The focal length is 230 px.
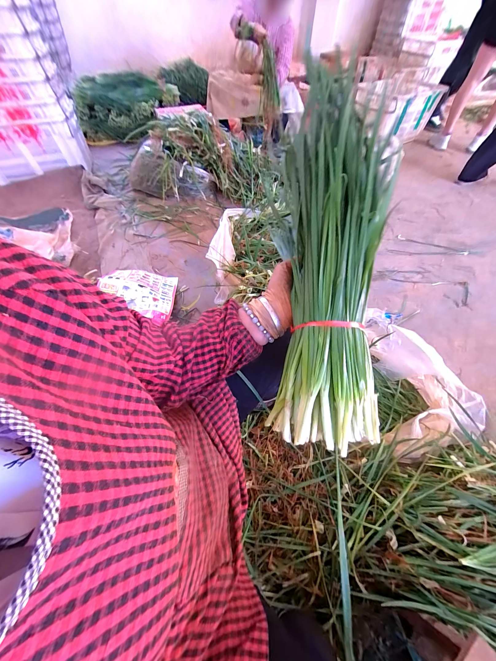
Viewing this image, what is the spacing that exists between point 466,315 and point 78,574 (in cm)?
149.7

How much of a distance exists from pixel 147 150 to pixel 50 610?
1.934 meters

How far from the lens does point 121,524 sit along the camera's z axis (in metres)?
0.138

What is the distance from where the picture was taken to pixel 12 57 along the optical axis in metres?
1.305

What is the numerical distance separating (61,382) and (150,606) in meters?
0.166

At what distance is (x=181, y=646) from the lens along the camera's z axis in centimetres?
21.9

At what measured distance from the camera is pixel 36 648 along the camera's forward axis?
9.8 cm

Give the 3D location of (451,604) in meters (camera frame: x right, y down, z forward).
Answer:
(0.375, 0.505, 0.418)

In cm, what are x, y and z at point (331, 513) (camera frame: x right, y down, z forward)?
(20.9, 45.6, 56.6)

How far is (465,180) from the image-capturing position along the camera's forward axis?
1892mm

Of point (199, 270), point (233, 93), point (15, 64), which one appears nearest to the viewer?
point (199, 270)

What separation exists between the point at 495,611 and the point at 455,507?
148 mm

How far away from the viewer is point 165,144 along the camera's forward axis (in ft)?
4.438

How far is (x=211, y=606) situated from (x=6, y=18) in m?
2.532

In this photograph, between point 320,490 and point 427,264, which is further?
point 427,264

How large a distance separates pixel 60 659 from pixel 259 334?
0.292 meters

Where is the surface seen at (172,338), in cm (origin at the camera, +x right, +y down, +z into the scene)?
(-10.4, 1.2, 31.6)

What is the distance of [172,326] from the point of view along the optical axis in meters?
0.333

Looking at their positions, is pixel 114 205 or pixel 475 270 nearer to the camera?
pixel 475 270

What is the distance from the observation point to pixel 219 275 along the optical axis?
74.3cm

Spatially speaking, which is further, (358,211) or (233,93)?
(233,93)

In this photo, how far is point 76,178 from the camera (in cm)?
169.2

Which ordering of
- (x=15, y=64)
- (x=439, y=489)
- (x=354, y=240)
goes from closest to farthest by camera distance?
(x=354, y=240) < (x=439, y=489) < (x=15, y=64)
